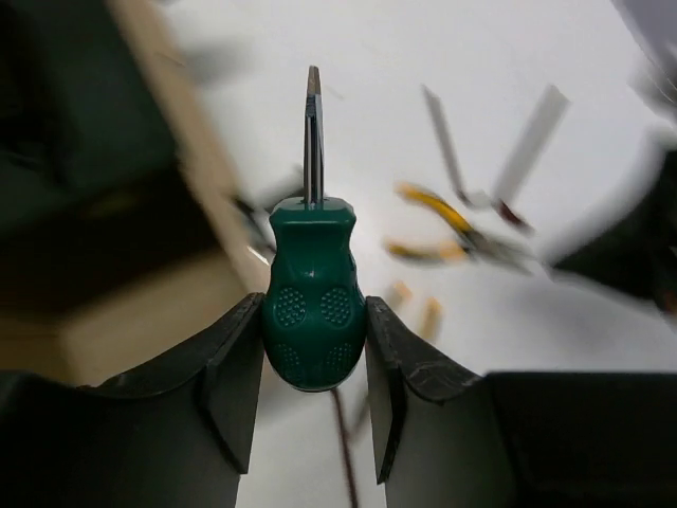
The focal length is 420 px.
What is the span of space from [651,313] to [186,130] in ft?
1.67

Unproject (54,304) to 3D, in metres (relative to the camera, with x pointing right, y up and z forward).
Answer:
(-0.276, -0.046, 0.412)

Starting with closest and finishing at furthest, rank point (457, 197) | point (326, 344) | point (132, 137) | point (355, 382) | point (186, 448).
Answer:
1. point (186, 448)
2. point (326, 344)
3. point (132, 137)
4. point (355, 382)
5. point (457, 197)

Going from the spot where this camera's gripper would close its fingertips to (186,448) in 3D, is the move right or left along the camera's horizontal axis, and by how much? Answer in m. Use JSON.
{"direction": "left", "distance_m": 0.018}

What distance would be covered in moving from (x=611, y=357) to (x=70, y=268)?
58.3 cm

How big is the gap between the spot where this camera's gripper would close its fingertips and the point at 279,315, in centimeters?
2.9

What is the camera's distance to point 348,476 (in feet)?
1.34

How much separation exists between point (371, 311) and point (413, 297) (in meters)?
0.33

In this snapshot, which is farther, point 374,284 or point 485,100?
point 485,100

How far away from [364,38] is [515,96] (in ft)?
0.64

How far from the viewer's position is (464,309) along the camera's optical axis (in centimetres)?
44.6

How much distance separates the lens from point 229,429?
0.293ft

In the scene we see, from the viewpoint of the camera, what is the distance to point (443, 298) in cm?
44.7

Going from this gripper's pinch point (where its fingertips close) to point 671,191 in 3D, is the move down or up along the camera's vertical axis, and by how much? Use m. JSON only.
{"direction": "up", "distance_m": 0.052}

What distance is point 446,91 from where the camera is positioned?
49.3cm

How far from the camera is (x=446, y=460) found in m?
0.05

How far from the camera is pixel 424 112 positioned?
0.49m

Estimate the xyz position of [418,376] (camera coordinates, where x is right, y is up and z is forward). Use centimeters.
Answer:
(1.6, -2.2, 7.7)

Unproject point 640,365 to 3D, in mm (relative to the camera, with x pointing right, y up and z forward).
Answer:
(336, -116, 445)

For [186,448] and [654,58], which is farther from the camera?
[654,58]

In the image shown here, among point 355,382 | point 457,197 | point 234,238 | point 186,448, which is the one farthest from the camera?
point 457,197

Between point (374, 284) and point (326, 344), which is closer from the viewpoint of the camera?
point (326, 344)

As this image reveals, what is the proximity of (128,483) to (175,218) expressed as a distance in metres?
0.42

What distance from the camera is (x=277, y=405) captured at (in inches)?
16.46

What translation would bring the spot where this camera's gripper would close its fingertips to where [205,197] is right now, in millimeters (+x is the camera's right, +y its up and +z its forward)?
(-79, 58, 131)

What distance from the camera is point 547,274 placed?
458mm

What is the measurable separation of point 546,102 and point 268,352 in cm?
51.1
